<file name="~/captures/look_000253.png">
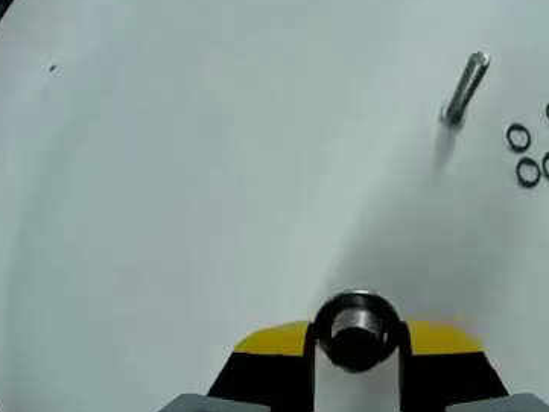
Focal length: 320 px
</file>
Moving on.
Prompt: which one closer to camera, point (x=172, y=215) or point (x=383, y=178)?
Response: Point (x=383, y=178)

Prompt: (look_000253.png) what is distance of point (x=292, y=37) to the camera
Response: Approximately 21.0 centimeters

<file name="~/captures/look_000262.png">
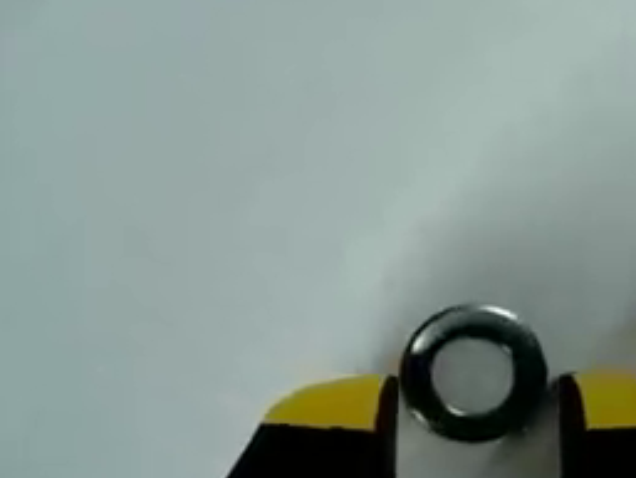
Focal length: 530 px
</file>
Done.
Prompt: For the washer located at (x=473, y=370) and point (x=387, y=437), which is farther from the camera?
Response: The washer located at (x=473, y=370)

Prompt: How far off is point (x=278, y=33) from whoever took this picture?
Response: Approximately 15.7 centimeters

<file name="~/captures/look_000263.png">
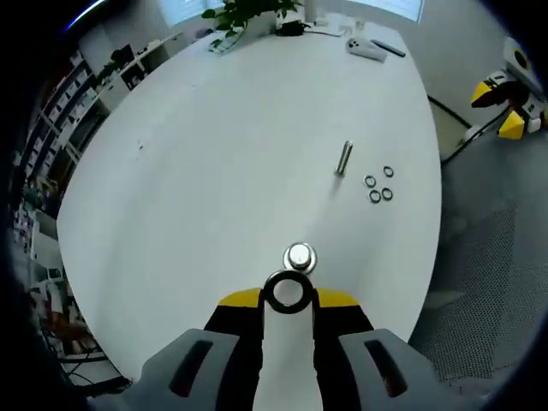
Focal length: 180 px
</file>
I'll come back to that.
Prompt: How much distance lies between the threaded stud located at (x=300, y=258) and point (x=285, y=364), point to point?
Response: Approximately 15.0 centimeters

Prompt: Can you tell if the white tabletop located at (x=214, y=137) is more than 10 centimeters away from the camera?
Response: Yep

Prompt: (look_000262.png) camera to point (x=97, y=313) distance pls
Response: Approximately 17.2 centimeters

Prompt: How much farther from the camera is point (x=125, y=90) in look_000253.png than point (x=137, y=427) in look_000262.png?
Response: 8.3 centimeters

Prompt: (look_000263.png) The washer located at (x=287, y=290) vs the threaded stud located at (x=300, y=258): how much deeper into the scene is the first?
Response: Approximately 5.1 centimeters

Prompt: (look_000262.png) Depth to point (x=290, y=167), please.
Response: Approximately 15.2 centimeters

